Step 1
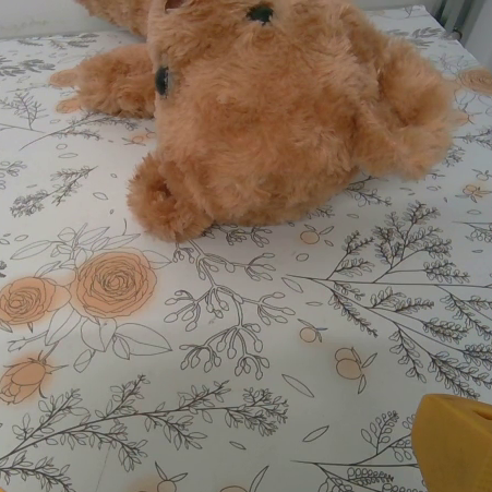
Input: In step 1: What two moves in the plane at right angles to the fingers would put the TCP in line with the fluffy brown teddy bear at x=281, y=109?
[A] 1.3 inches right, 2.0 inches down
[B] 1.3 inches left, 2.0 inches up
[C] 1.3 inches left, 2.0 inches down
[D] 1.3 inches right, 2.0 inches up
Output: D
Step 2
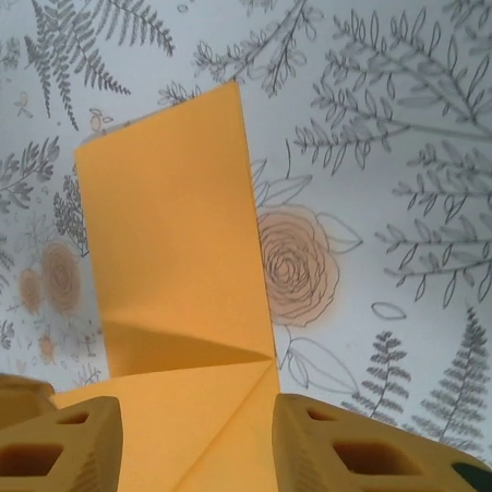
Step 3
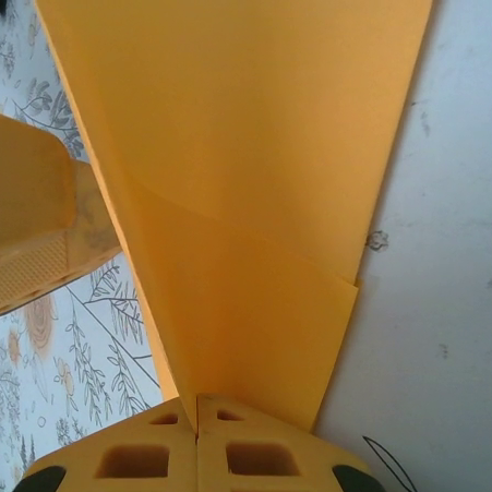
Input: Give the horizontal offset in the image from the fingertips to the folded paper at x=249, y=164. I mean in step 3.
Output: 0.4 inches right
